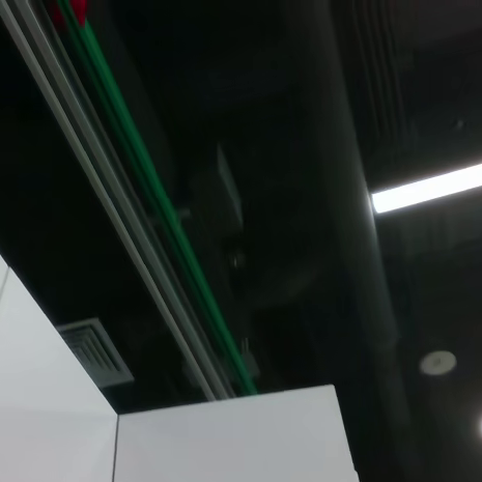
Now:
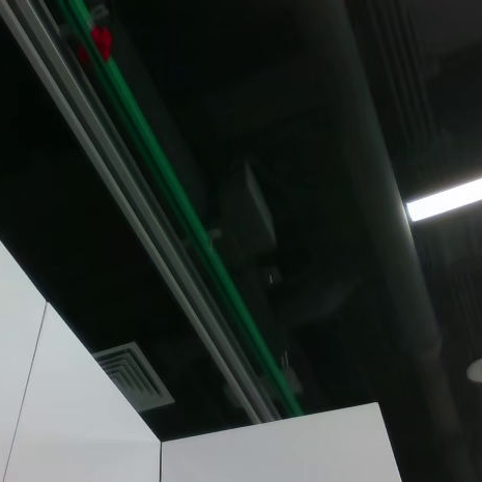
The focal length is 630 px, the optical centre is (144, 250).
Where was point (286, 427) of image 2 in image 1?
[241, 405]
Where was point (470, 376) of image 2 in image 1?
[422, 369]
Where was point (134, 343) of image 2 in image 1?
[96, 319]
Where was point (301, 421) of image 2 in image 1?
[255, 399]
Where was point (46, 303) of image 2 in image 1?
[7, 268]
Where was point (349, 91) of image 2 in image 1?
[325, 79]
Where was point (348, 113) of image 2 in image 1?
[322, 101]
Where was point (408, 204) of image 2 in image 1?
[374, 195]
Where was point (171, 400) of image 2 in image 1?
[130, 377]
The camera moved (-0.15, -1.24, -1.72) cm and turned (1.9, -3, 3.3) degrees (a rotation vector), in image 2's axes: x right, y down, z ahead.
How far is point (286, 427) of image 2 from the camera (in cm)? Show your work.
Match in image 1: (241, 405)
Lens distortion: small
Corrected for the turn = (241, 405) rotated by (-1.9, 3, -3.3) degrees = (286, 422)
Disparity in y = 422 - 427 = -5 px, too small to triangulate
Depth by eye ≈ 115.2 cm
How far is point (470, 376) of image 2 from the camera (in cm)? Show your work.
Match in image 1: (422, 369)
Lens distortion: small
Corrected for the turn = (422, 369) rotated by (-1.9, 3, -3.3) degrees = (472, 376)
Disparity in x = 472 - 470 = 2 px, too small to triangulate
Depth by eye ≈ 393.5 cm
